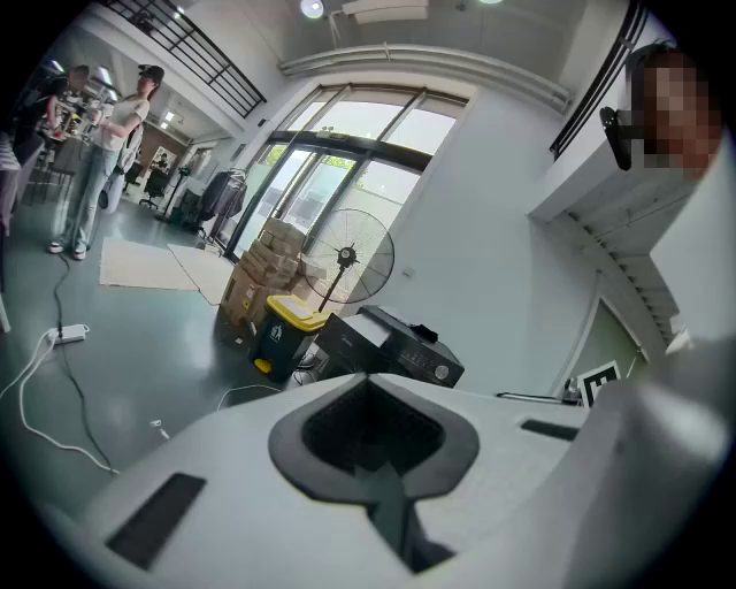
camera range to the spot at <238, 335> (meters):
1.29
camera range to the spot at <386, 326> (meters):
0.83
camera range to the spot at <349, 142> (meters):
2.25
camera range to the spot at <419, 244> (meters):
1.60
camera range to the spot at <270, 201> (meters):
2.65
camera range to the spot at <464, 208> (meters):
1.51
